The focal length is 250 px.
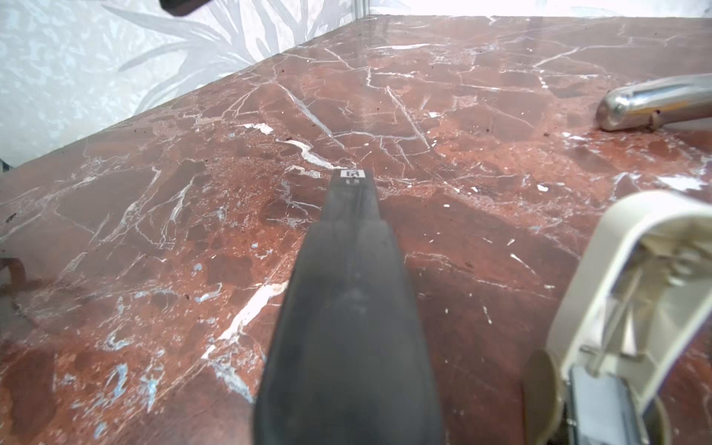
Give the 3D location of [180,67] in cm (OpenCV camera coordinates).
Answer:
(-28.8, -25.4, 43.3)

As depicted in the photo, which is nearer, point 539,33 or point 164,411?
point 164,411

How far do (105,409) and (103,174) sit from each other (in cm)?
24.3

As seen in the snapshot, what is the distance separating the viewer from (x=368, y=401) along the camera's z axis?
70 mm

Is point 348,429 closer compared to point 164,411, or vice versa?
point 348,429

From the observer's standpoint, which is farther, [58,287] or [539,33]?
[539,33]

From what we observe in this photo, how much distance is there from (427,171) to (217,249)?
162 millimetres

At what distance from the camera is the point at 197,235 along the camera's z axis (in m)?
0.18

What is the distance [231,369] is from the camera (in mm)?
120

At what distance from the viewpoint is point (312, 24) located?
0.58 meters

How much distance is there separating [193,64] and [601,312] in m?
0.58

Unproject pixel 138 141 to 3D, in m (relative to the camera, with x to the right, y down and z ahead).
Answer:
(-0.253, -0.094, 0.305)

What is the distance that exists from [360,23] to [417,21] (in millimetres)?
129

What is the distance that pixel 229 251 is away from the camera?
0.555ft

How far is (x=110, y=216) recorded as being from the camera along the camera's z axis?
8.40 inches

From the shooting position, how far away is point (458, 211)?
0.17m

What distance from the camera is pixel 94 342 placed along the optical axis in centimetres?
14.0
